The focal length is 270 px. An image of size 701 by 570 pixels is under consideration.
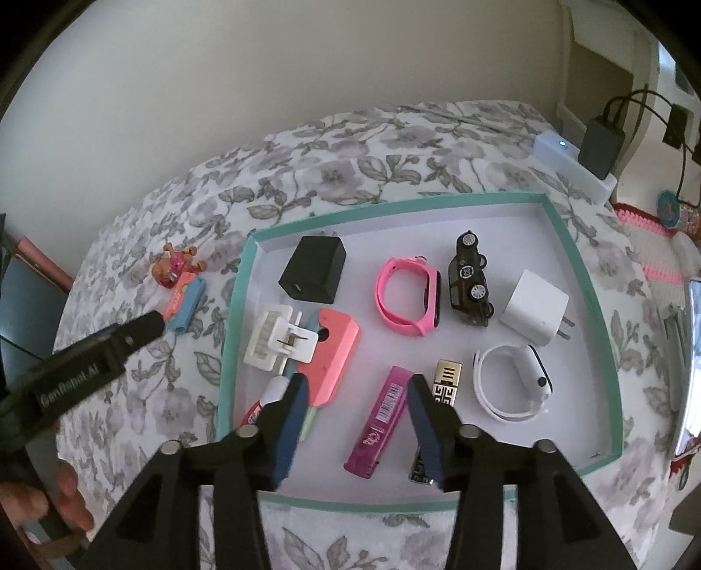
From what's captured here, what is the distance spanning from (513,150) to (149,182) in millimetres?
797

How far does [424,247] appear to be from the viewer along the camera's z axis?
0.734 feet

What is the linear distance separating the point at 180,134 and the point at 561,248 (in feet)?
2.275

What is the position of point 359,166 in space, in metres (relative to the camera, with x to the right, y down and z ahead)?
(0.005, -0.166, 0.284)

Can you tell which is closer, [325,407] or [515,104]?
[325,407]

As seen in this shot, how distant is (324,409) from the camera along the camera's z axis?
18.8cm

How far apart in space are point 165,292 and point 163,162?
42.3 centimetres

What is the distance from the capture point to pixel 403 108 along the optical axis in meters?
0.346

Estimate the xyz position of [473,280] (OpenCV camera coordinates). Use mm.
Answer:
(79, -19, 168)

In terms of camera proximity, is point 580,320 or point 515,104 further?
point 515,104

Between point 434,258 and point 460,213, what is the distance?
0.053 m

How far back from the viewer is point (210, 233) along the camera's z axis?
319 millimetres

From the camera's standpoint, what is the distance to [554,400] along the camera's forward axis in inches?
5.77

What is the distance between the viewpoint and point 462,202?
0.211 meters

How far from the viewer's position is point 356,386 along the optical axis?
19.0cm

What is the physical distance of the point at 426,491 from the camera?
14.7 centimetres

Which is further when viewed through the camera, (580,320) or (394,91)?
(394,91)

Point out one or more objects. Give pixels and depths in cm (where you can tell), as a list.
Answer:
- white power strip [574, 162]
- white watch [512, 381]: 16.2 cm
- toy car [468, 278]: 17.1 cm
- black charger [314, 270]: 20.8 cm
- teal-rimmed white tray [586, 281]: 15.1 cm
- pink wristband [409, 296]: 20.9 cm
